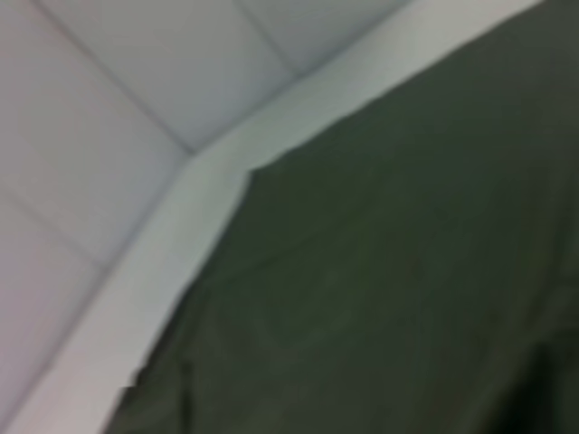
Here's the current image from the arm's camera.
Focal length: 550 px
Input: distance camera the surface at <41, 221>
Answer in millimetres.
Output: 1063 mm
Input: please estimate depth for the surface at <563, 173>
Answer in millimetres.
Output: 382 mm
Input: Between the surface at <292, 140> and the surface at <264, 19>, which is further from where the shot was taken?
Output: the surface at <264, 19>
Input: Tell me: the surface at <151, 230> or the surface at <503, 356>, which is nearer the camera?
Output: the surface at <503, 356>
